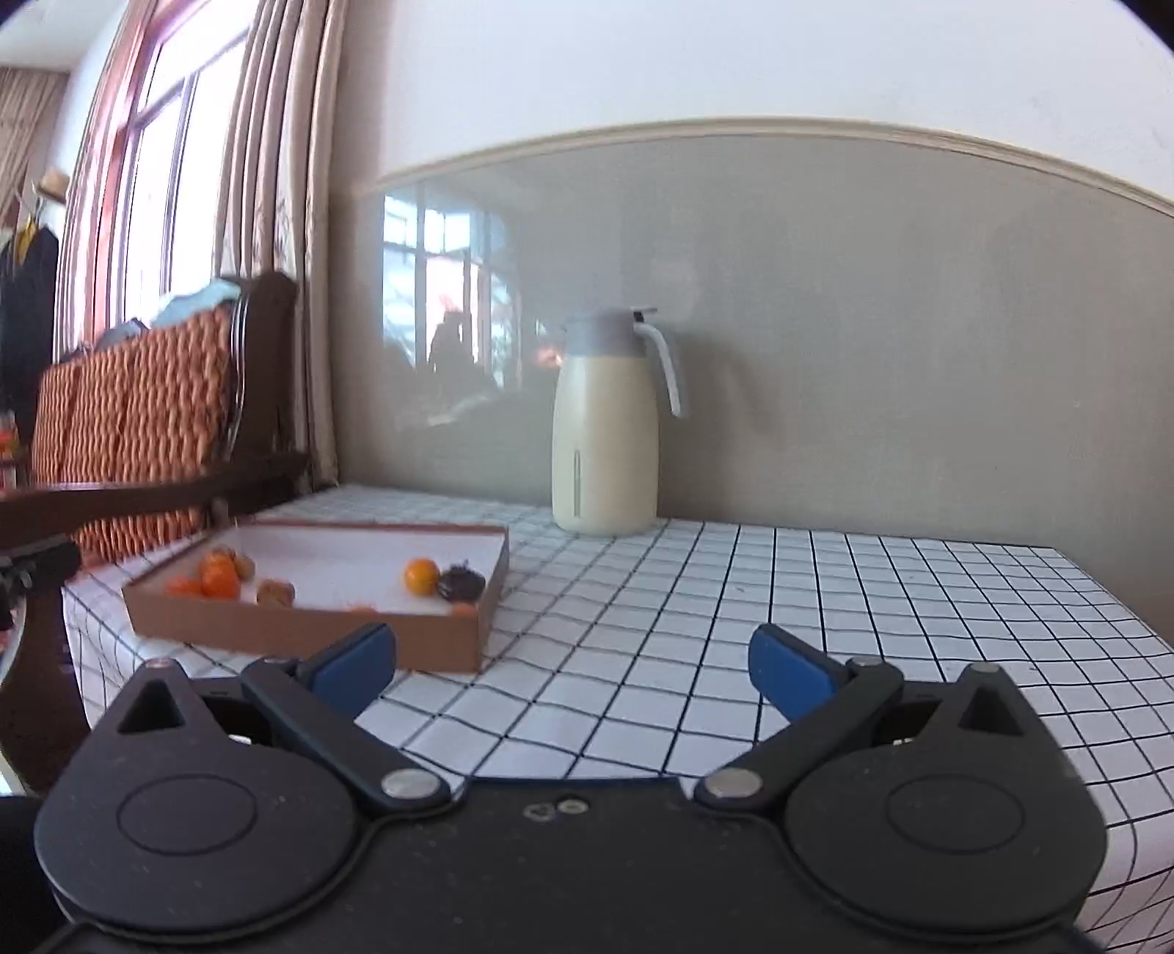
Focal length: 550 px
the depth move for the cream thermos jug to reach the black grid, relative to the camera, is closer
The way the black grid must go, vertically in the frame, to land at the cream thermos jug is up.
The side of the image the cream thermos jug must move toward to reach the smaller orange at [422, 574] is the left.
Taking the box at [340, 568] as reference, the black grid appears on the right side in the photo.
